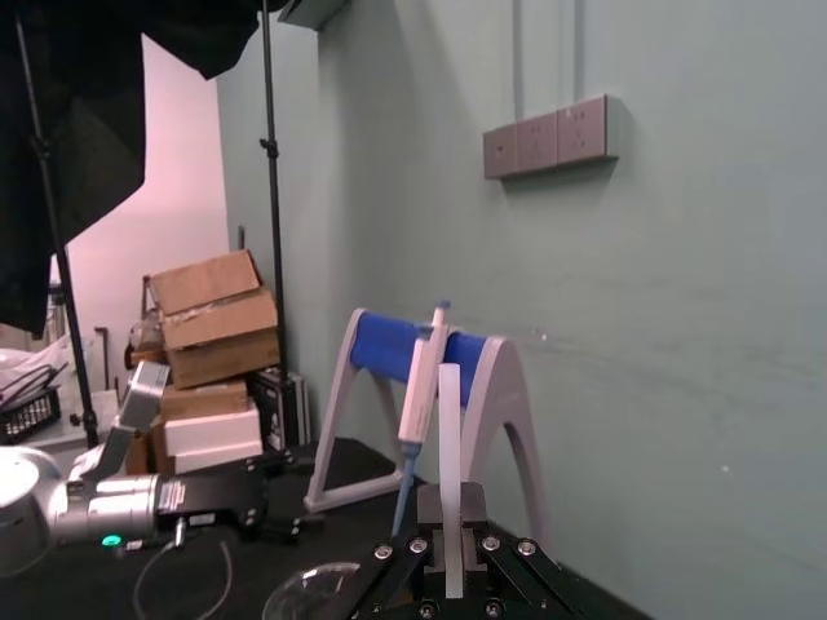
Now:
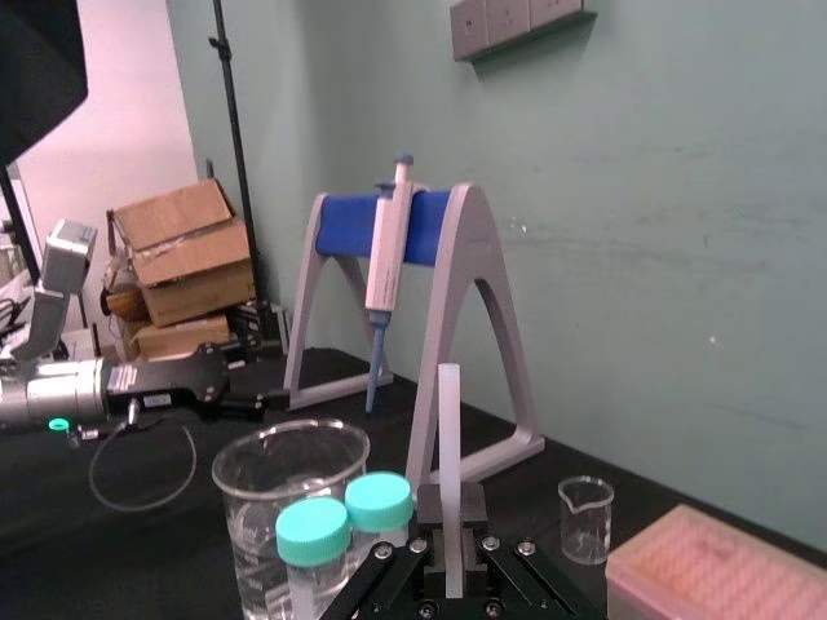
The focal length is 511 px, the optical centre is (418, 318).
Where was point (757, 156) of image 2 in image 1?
[767, 305]
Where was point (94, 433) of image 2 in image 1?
[139, 544]
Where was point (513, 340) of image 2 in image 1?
[535, 476]
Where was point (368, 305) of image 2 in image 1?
[402, 436]
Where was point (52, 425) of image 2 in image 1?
[105, 541]
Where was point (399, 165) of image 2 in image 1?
[437, 309]
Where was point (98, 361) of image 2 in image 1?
[153, 479]
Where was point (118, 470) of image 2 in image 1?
[149, 571]
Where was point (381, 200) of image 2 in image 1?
[420, 341]
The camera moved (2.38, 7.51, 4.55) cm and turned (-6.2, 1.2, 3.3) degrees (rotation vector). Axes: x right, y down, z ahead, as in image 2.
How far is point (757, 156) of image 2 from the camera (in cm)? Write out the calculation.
Same point in image 1: (767, 305)
Lens distortion: small
Without the rotation = (767, 305) rotated by (6.2, -1.2, -3.3) degrees = (752, 230)
Disparity in y = 230 − 156 = 74 px
Pixels from centre = 230 − 318 = -88 px
Depth = (focal length × move down − pixels from centre × move ahead) / disparity = (511 × 7.51 − (-88) × 4.55) / 74 = (3837.61 − (-400.4)) / 74 = 4238.01 / 74 = 57.3 cm
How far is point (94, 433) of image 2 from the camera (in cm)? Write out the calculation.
Same point in image 1: (139, 544)
Lens distortion: small
Without the rotation = (139, 544) rotated by (6.2, -1.2, -3.3) degrees = (149, 498)
Disparity in y = 498 − 433 = 65 px
Pixels from centre = 498 − 318 = 180 px
Depth = (focal length × move down − pixels from centre × move ahead) / disparity = (511 × 7.51 − 180 × 4.55) / 65 = (3837.61 − 819) / 65 = 3018.61 / 65 = 46.4 cm
